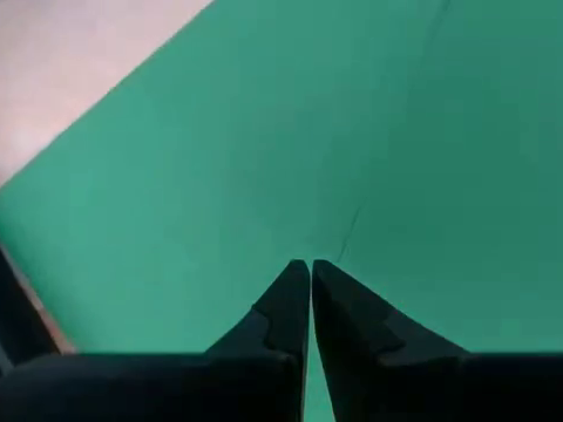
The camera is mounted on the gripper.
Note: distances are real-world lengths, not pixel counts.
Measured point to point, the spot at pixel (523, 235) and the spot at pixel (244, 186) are 3.5 inches apart.
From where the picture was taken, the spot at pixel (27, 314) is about 6.4 inches away.
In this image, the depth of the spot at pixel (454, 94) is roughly 4.4 inches.
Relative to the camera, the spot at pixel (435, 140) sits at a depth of 4.5 inches.
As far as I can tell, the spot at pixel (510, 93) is 4.3 inches from the camera.
